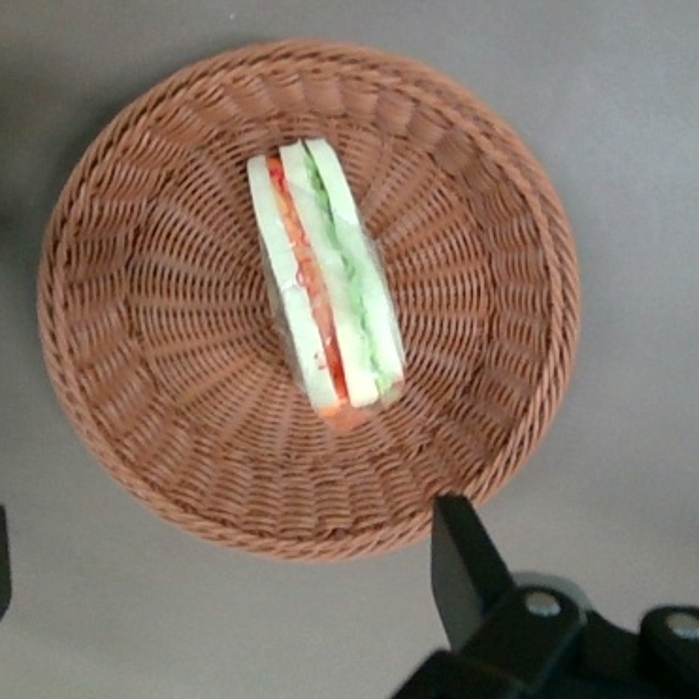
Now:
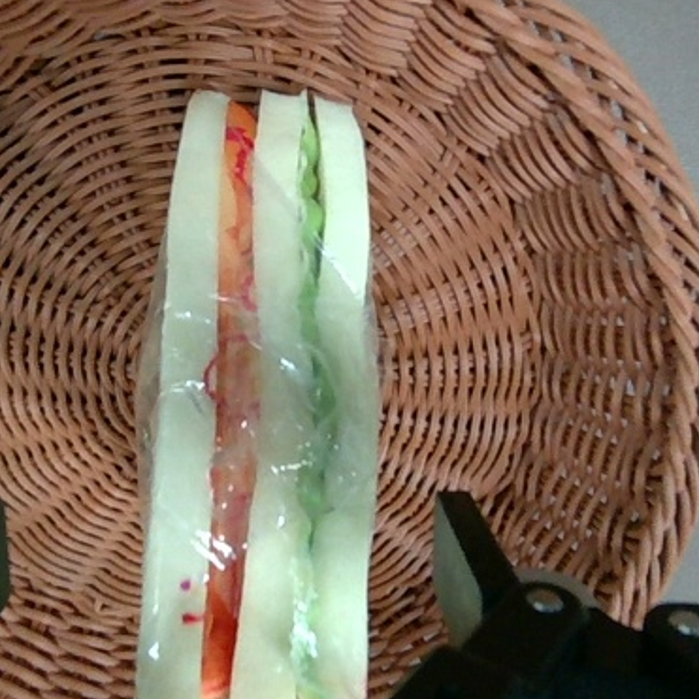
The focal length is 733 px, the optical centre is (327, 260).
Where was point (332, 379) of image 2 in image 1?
[353, 260]
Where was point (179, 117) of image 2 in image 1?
[245, 174]
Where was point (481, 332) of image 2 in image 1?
[440, 227]
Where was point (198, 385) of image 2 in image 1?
[295, 283]
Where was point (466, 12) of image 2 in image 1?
[357, 77]
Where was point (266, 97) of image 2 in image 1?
[282, 149]
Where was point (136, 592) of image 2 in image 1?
[311, 440]
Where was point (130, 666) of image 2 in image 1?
[322, 481]
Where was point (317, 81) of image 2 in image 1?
[306, 131]
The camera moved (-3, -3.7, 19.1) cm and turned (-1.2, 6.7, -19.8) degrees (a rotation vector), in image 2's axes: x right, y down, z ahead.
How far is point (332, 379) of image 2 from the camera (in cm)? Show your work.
In image 1: (353, 260)
Lens distortion: small
Without the rotation = (353, 260) rotated by (1.2, -6.7, 19.8) degrees = (270, 239)
Parallax in y = 239 - 379 = -140 px
Pixels from centre = 239 - 260 = -21 px
Depth = (focal length * move down - pixels from centre * move ahead) / parallax = (733 * (-3.7) - (-21) * 19.1) / (-140) = (-2712.1 - (-401.1)) / (-140) = -2311 / (-140) = 16.5 cm
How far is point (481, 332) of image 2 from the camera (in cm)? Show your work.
In image 1: (440, 227)
Lens distortion: small
Without the rotation = (440, 227) rotated by (1.2, -6.7, 19.8) degrees = (362, 238)
Parallax in x = 362 - 481 = -119 px
Pixels from centre = 362 - 327 = 35 px
Depth = (focal length * move right - pixels from centre * move ahead) / parallax = (733 * (-3) - 35 * 19.1) / (-119) = (-2199 - 668.5) / (-119) = -2867.5 / (-119) = 24.1 cm
